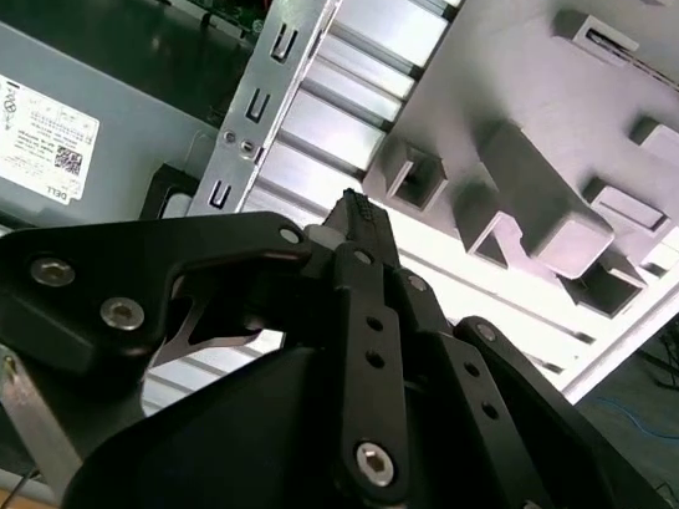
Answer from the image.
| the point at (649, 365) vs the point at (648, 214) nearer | the point at (648, 214) |
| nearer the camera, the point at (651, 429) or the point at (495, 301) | the point at (495, 301) |
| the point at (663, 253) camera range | 0.38 meters |
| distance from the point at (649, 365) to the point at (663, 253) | 1.38 meters |
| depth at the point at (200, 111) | 0.19 meters |
